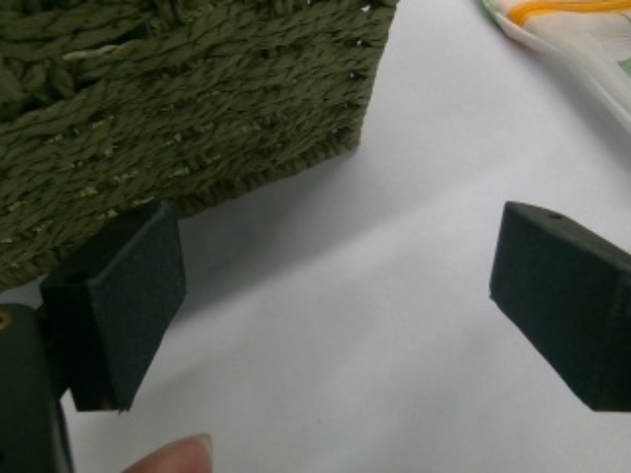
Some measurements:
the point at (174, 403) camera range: 119 mm.
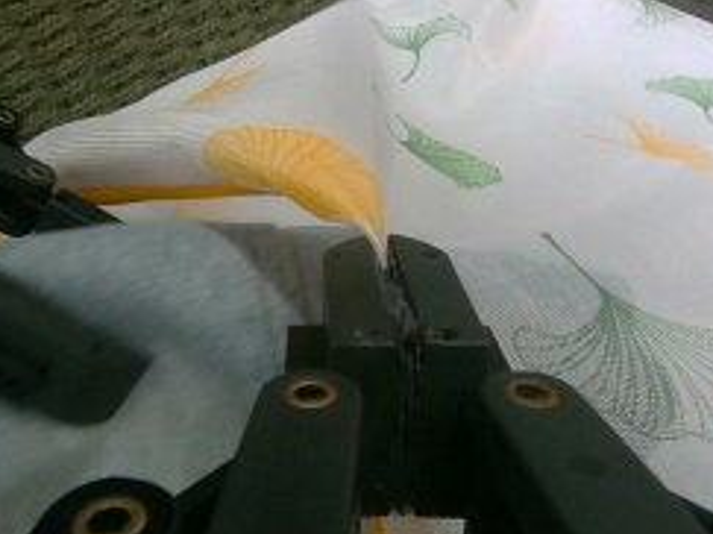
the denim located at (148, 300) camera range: 125 mm.
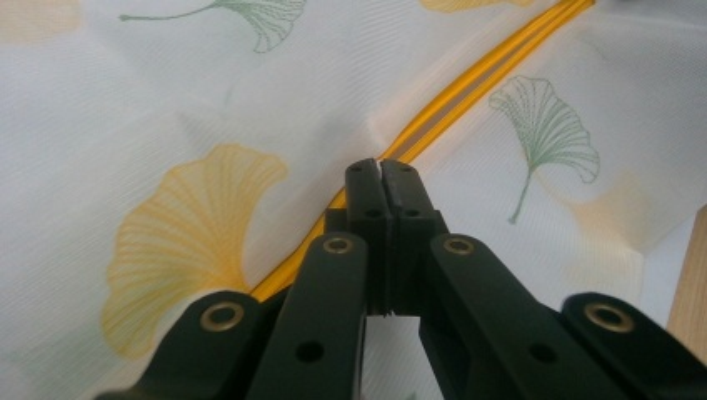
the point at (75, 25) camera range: 114 mm.
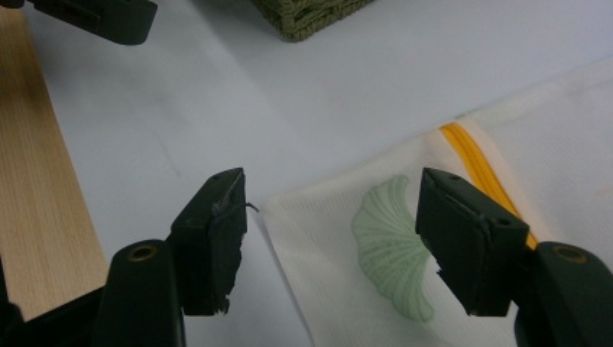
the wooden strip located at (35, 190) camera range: 158 mm.
